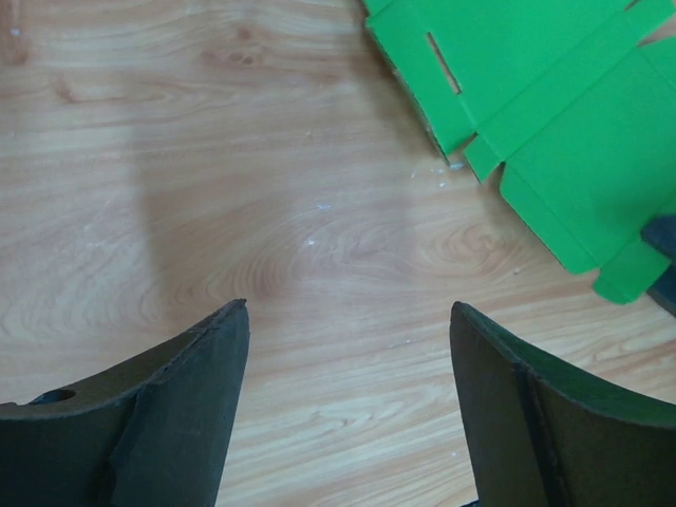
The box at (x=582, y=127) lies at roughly 10 inches from the camera.
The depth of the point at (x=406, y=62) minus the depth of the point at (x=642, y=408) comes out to 6 inches.
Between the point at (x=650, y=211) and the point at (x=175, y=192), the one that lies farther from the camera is the point at (x=650, y=211).
